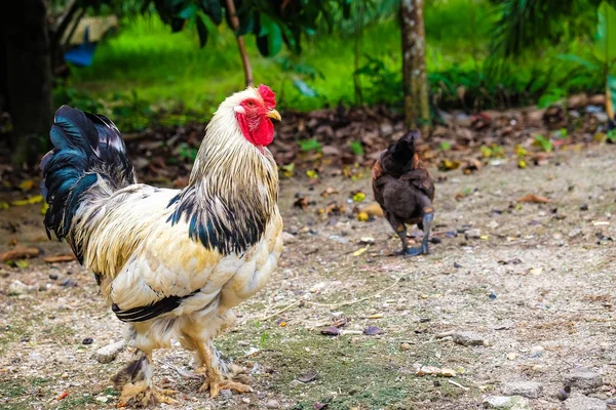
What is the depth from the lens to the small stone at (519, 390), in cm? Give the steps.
Edges: (502, 385), (541, 391)
Actual span parallel to the image plane ≈ 20.1 cm
Span in the image = √((541 - 502)² + (391 - 385)²) = 39 px
Focal length ≈ 790 px
Depth = focal length · actual span / span in the image = 790 · 20.1 / 39 = 407.2 cm
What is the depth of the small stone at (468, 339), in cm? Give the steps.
Edges: (452, 339), (483, 339)
Actual span parallel to the image plane ≈ 18.2 cm
Span in the image = 483 - 452 = 31 px
Depth = focal length · actual span / span in the image = 790 · 18.2 / 31 = 463.8 cm
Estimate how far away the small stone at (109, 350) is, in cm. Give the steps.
Edges: (93, 357), (125, 343)
Actual span parallel to the image plane ≈ 21.4 cm
Span in the image = √((125 - 93)² + (357 - 343)²) = 35 px
Depth = focal length · actual span / span in the image = 790 · 21.4 / 35 = 483.0 cm
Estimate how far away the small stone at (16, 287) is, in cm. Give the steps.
Edges: (7, 288), (28, 288)
Actual span parallel to the image plane ≈ 16.8 cm
Span in the image = 28 - 7 = 21 px
Depth = focal length · actual span / span in the image = 790 · 16.8 / 21 = 632.0 cm
